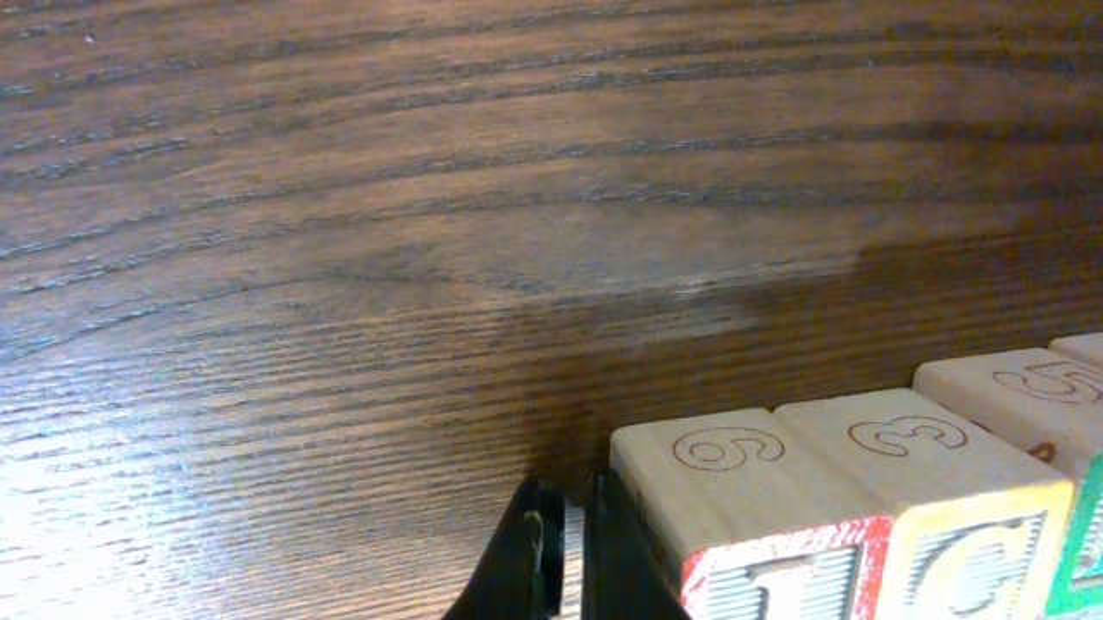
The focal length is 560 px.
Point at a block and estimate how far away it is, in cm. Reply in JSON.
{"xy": [767, 527], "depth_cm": 7.2}
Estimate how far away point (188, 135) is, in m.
0.07
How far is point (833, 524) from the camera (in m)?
0.07
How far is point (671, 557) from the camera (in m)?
0.07
